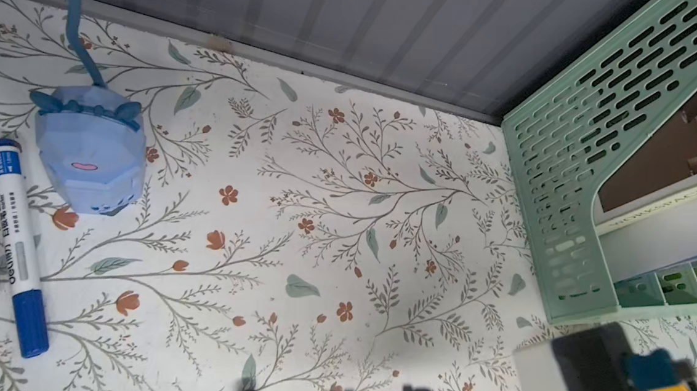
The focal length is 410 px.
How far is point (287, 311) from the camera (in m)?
0.35
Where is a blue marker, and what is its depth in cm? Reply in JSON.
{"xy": [5, 150], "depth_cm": 28.6}
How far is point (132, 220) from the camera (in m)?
0.32
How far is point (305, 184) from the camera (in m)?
0.40
